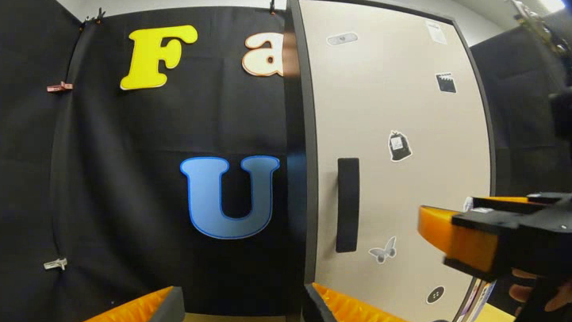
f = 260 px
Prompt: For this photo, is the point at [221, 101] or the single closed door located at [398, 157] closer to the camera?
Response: single closed door located at [398, 157]

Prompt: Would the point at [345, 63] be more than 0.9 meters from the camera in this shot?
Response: No.

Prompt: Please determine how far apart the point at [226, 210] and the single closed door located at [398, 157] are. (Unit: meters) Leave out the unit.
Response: 0.565

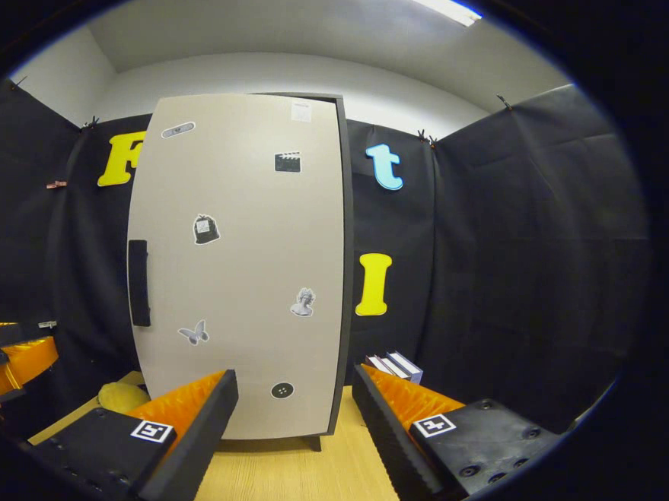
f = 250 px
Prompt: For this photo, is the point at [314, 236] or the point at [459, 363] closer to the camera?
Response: point at [314, 236]

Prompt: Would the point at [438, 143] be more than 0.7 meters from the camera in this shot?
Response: Yes.

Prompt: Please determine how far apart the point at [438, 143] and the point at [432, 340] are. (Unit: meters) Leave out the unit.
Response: 1.148

